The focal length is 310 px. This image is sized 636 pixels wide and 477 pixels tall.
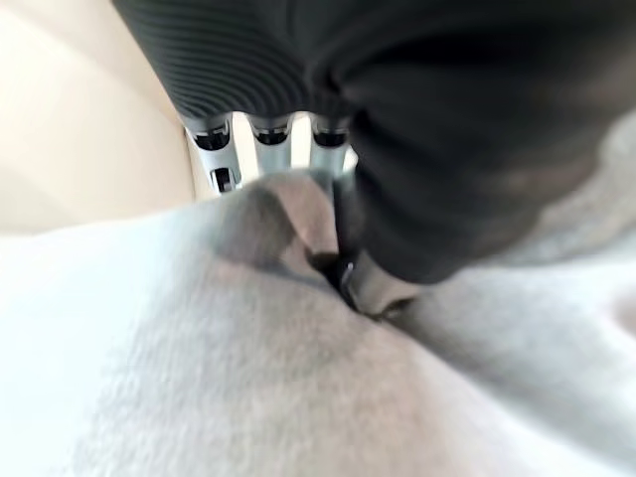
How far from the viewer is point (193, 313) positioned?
0.093 meters

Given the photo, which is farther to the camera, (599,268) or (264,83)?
(599,268)

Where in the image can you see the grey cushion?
[199, 349]

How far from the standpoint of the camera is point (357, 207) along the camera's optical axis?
77mm

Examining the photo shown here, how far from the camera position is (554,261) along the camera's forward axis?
3.78 inches

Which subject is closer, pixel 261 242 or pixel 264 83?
pixel 264 83

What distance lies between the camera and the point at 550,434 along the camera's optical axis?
3.55 inches

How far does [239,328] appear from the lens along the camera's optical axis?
0.304 feet

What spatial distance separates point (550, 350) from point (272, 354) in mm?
83

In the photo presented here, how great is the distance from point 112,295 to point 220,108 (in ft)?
0.196

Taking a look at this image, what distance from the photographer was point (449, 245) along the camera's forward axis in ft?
0.229

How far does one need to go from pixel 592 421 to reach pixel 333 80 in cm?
11.5

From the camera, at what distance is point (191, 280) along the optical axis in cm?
9.7

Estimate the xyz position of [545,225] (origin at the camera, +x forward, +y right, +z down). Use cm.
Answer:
(8.5, 6.0, -0.9)

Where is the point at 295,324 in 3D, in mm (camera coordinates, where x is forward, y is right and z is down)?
(95, -9, 21)

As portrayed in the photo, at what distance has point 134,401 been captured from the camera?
0.079 metres

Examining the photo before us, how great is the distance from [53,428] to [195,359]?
3.6 centimetres
